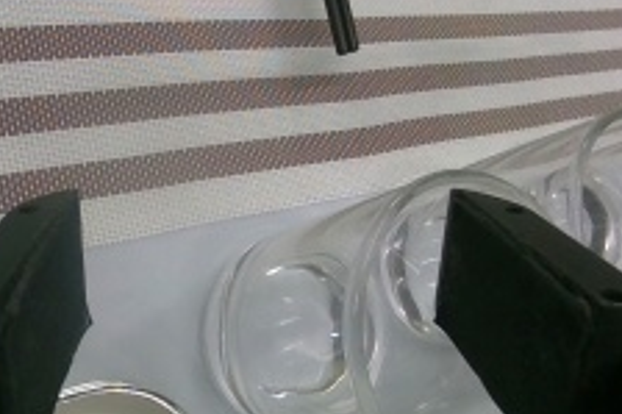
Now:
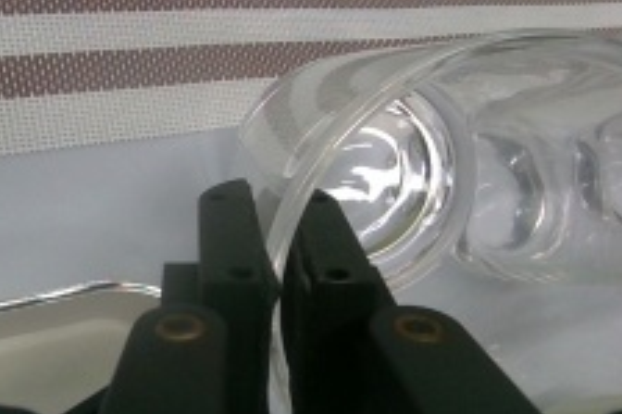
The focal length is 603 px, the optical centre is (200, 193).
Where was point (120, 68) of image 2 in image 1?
[102, 177]
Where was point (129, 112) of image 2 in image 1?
[111, 217]
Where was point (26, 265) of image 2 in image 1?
hidden
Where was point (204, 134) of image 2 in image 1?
[180, 232]
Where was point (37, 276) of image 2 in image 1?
hidden
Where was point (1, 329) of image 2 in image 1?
out of view
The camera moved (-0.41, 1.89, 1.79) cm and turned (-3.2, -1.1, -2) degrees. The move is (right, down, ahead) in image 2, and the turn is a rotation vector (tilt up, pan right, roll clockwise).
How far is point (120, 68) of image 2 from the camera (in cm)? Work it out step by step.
In image 1: (102, 177)
Lens distortion: small
Without the rotation = (102, 177) rotated by (3.2, 1.1, 2) degrees = (115, 140)
Parallax in y = 140 − 68 = 72 px
Pixels from centre = 140 − 193 = -53 px
Depth = (focal length × move down − pixels from centre × move ahead) ÷ parallax = (603 × 1.89 − (-53) × 1.79) ÷ 72 = (1139.67 − (-94.87)) ÷ 72 = 1234.54 ÷ 72 = 17.1 cm
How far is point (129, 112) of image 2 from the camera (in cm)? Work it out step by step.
In image 1: (111, 217)
Lens distortion: small
Without the rotation = (111, 217) rotated by (3.2, 1.1, 2) degrees = (123, 180)
Parallax in y = 180 − 112 = 68 px
Pixels from centre = 180 − 193 = -13 px
Depth = (focal length × move down − pixels from centre × move ahead) ÷ parallax = (603 × 1.89 − (-13) × 1.79) ÷ 68 = (1139.67 − (-23.27)) ÷ 68 = 1162.94 ÷ 68 = 17.1 cm
